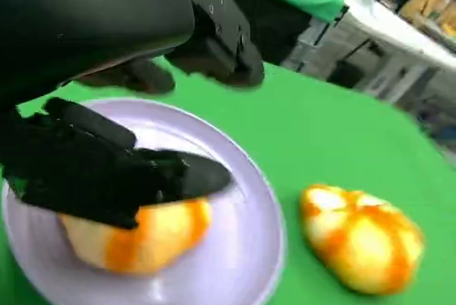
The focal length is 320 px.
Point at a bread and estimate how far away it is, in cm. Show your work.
Location: (172, 228)
Edges: (73, 248), (204, 233)
Apparent size = sqrt((204 - 73)^2 + (248 - 233)^2) = 132 px
True size: about 8.5 cm
Depth = focal length * true size / apparent size = 320 * 8.5 / 132 = 20.6 cm
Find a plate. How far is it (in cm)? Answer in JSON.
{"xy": [224, 280], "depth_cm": 21.1}
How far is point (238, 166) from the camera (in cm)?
29.2
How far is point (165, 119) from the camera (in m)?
0.295
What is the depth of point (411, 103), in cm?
241.8
